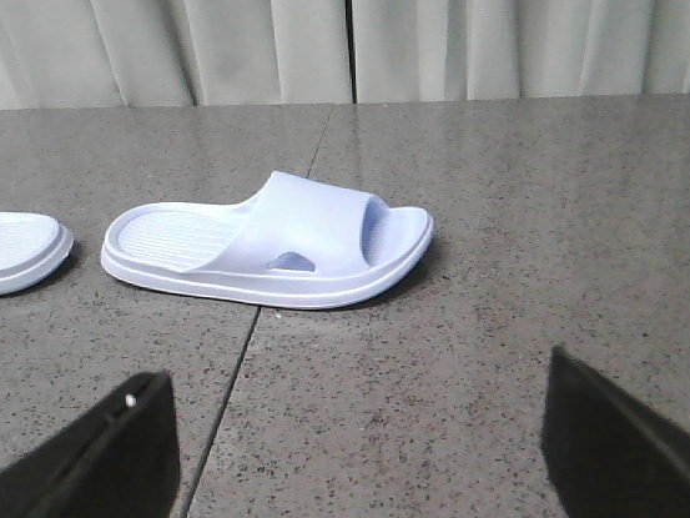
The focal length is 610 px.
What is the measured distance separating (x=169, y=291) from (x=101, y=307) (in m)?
0.046

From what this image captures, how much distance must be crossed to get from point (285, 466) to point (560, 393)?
0.729 ft

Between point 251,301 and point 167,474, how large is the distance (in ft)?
0.985

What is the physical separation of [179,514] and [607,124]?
0.547 metres

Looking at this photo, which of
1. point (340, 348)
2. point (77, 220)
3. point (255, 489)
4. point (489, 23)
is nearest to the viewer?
point (255, 489)

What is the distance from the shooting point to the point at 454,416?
32.2 centimetres

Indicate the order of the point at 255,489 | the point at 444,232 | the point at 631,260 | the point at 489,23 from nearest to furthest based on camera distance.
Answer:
the point at 255,489 < the point at 631,260 < the point at 444,232 < the point at 489,23

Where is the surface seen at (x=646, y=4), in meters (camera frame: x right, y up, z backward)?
(0.317, 0.267, -0.645)

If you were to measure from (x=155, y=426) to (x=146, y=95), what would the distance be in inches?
28.67

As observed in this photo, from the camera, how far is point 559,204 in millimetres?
498

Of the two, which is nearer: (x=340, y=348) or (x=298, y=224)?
(x=340, y=348)

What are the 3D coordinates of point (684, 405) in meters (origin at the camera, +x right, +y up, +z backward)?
(0.174, -0.075, -0.319)

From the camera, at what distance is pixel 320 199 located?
426mm

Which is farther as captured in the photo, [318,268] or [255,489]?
[318,268]

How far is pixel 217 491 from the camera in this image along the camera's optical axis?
295 mm

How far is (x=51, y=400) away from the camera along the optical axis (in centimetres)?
35.3

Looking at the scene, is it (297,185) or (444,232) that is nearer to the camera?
(297,185)

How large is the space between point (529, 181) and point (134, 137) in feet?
1.408

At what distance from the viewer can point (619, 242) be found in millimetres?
445

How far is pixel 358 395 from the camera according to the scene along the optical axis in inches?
13.38

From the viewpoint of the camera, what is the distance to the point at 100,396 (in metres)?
0.353

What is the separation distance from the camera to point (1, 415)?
347 mm

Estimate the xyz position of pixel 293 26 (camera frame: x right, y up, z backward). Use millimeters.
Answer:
(-59, 265, -699)
